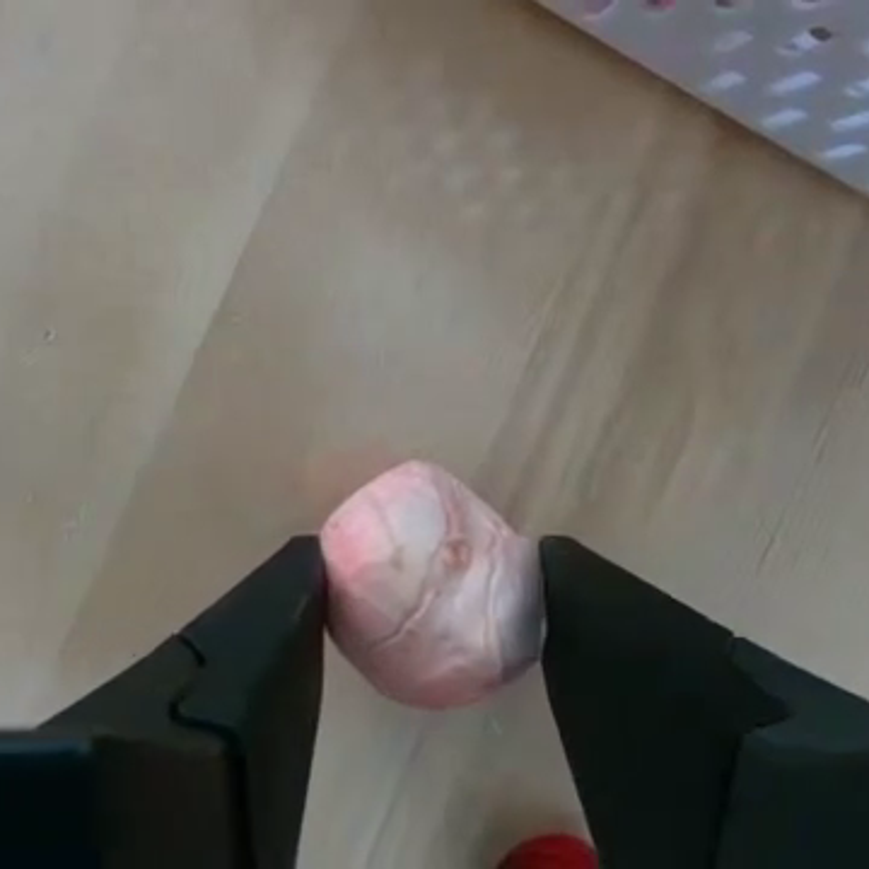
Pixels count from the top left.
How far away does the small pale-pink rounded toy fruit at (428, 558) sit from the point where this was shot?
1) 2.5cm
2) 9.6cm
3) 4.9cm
2
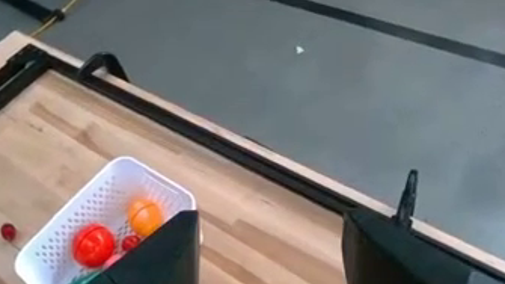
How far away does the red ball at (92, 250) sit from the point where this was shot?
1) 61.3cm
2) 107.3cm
1
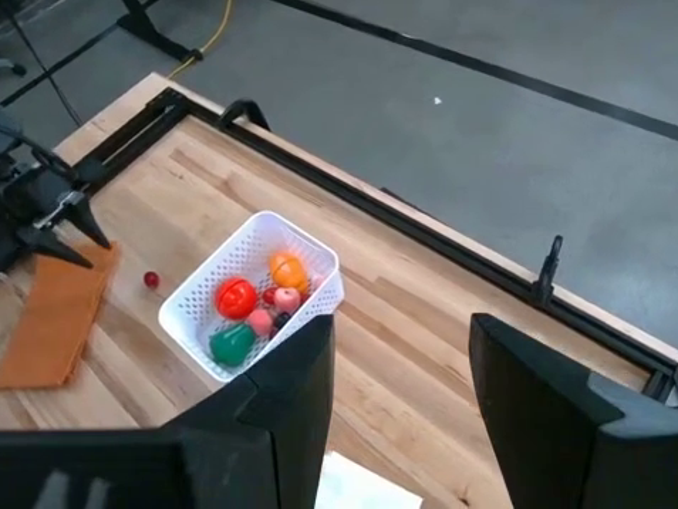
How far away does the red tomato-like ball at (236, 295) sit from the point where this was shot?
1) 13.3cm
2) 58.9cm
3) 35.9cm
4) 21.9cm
2
